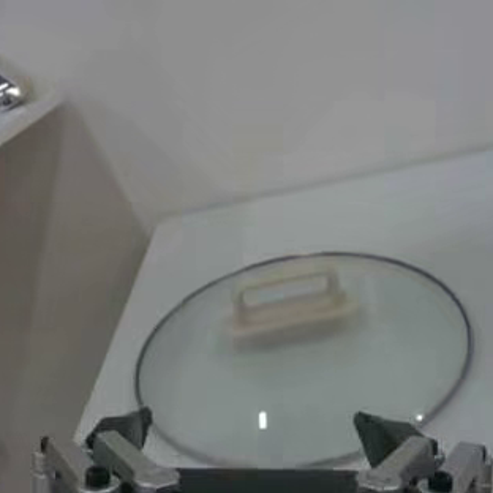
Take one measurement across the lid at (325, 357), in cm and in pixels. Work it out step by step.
Actual size ≈ 27.6 cm
Opposite edges: (136, 376), (471, 344)
Size in the image = √((471 - 136)² + (376 - 344)²) = 337 px
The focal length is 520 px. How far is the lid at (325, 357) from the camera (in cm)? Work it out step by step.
Distance = focal length × actual size / size in the image = 520 × 27.6 / 337 = 42.6 cm
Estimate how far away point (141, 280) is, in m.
0.615
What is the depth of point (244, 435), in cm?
37.2
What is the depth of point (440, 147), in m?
0.704
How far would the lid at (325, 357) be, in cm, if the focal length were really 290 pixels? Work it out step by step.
Distance = focal length × actual size / size in the image = 290 × 27.6 / 337 = 23.8 cm
